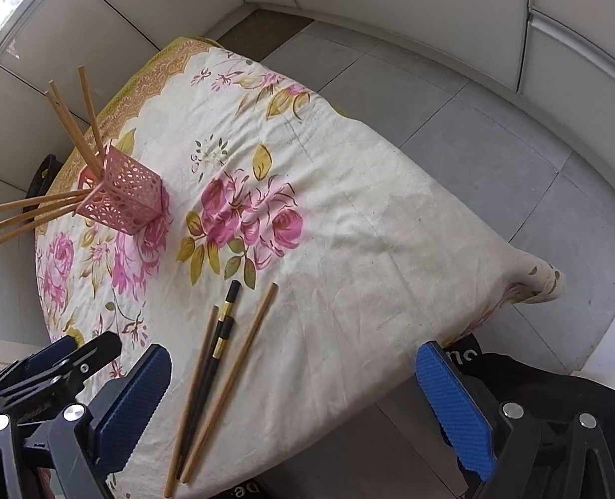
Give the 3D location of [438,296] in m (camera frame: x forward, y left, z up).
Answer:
(0.215, -0.098, -0.034)

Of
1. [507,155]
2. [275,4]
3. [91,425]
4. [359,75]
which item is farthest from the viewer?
[275,4]

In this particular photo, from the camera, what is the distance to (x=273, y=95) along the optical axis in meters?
0.352

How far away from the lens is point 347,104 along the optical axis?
0.705 meters

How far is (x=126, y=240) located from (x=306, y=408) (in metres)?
0.337

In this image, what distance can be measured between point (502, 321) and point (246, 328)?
443 millimetres

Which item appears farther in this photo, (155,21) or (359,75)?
(155,21)

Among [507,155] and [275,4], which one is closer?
[507,155]

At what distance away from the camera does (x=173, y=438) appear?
0.262 metres

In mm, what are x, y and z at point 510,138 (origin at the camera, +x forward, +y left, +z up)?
(528, -438, 242)

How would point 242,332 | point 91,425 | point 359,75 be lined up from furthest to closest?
point 359,75 → point 242,332 → point 91,425

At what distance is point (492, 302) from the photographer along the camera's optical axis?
0.685 ft

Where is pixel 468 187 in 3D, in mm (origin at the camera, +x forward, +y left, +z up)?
(540, -318, 125)

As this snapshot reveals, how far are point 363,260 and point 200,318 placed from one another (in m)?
0.172

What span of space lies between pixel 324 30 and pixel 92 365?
1079mm

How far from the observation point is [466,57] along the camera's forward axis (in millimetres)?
499

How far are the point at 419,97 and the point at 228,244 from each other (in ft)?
1.963

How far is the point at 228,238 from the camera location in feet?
1.015

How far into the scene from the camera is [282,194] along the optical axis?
0.295 m

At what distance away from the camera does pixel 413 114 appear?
63.0 cm

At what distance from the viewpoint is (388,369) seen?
0.215m

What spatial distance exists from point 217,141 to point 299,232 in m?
0.183

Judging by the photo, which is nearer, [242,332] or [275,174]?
[242,332]
